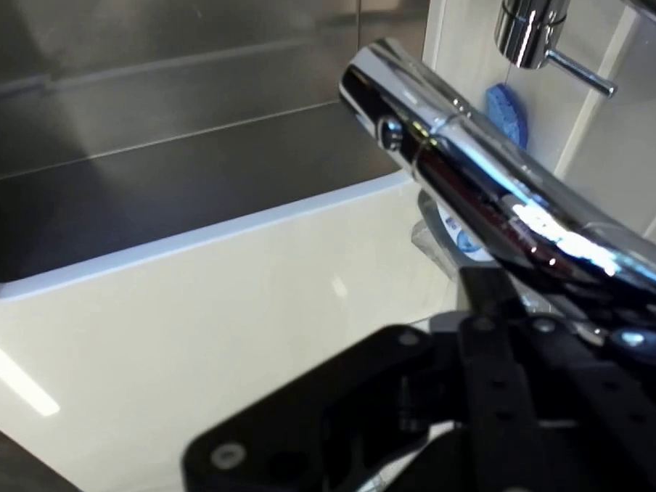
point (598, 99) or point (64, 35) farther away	point (64, 35)
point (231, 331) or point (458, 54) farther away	point (231, 331)
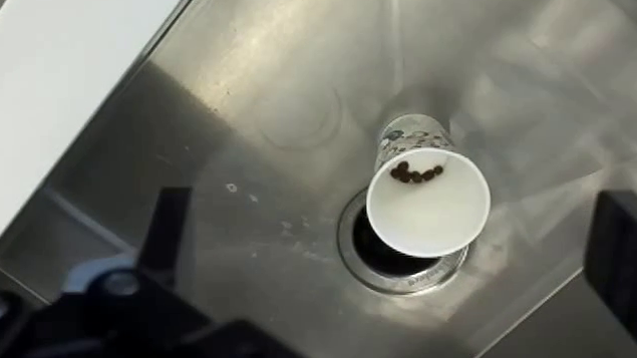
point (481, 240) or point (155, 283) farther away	point (481, 240)
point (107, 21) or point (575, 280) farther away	point (575, 280)
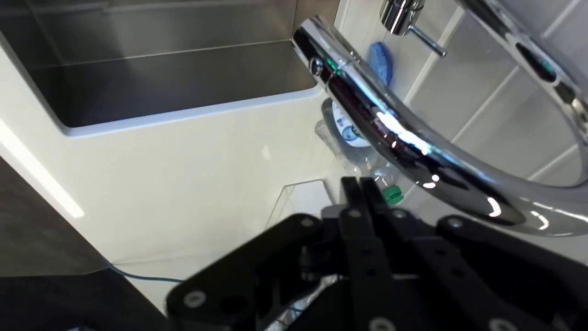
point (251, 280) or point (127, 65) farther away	point (127, 65)
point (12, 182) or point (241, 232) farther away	point (12, 182)
